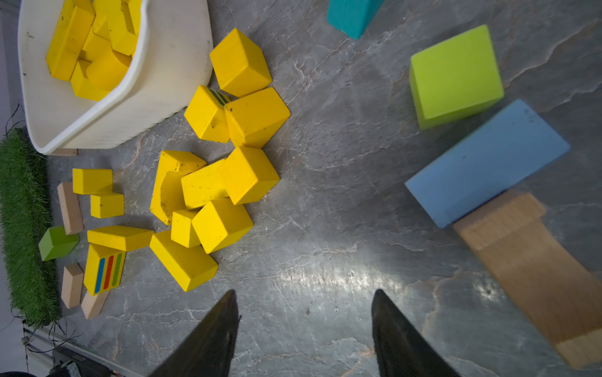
Input: How far does the hand have to reach forward to get level with the yellow block near 191,266?
Output: 7.4 cm
Input: Should the arm shift up or down, in the image from its camera, to be aimed at the light blue block near 515,144?
Output: Up
Input: How far apart are the jaw tips and the green cube near 57,244?
Output: 44.0 cm
Input: how far in front of the tool tip is the light blue block near 515,144, along the approach
Output: 3.2 cm
